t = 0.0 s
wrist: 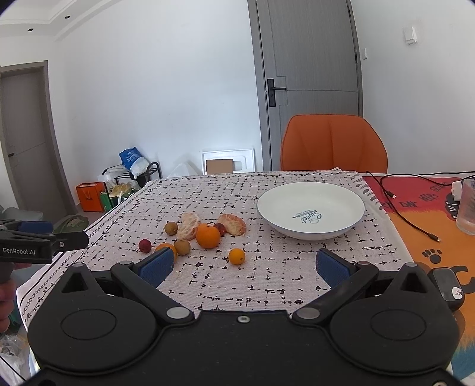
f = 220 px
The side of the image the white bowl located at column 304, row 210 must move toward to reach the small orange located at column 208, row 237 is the left.
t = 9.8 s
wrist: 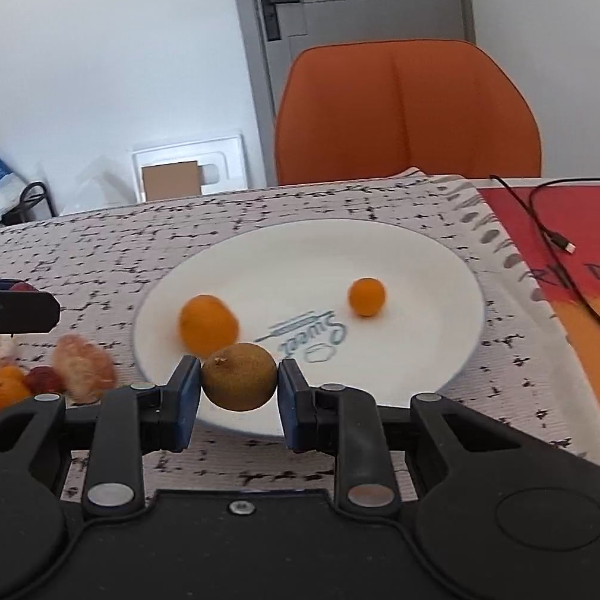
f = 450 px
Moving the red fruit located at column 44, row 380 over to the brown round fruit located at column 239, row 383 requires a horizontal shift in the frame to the right.
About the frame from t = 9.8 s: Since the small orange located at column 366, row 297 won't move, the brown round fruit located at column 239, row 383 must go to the right in the image to meet it.
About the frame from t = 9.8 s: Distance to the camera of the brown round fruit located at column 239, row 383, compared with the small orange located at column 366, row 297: closer.
